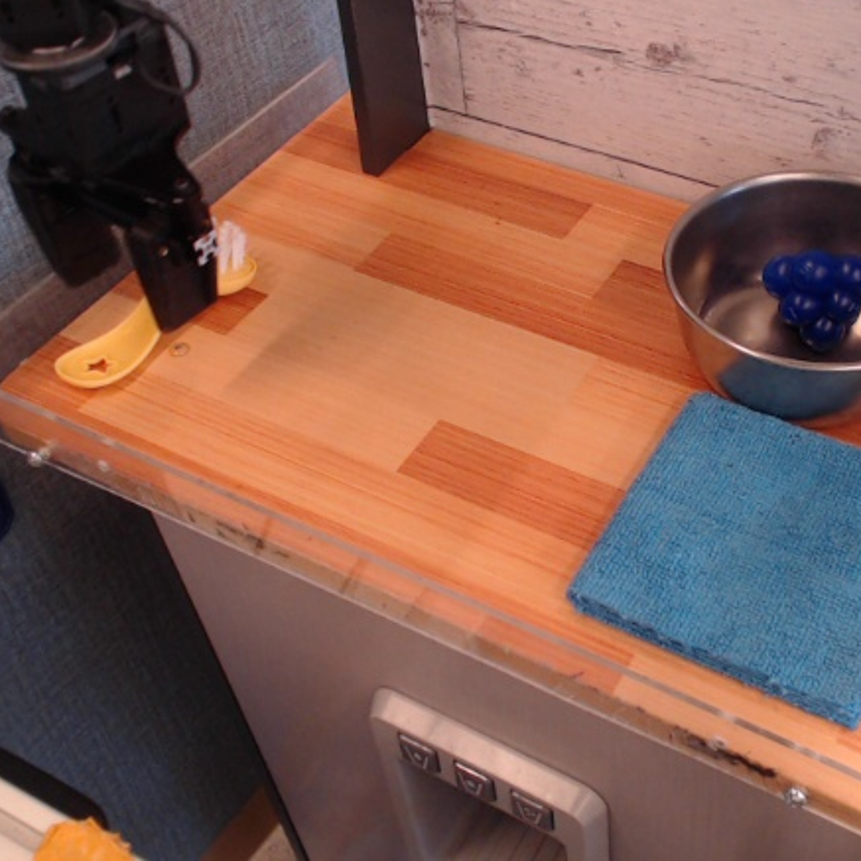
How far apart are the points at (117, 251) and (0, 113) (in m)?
0.068
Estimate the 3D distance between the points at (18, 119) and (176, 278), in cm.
8.8
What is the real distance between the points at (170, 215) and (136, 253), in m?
0.021
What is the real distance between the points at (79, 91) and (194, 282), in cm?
8.2
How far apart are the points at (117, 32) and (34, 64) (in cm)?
3.1
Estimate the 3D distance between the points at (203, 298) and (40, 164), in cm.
7.7
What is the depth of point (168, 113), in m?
0.436
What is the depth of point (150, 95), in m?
0.427
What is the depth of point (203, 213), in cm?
43.4
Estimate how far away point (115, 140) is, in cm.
42.1
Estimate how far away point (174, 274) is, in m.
0.433
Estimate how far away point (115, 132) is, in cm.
42.0
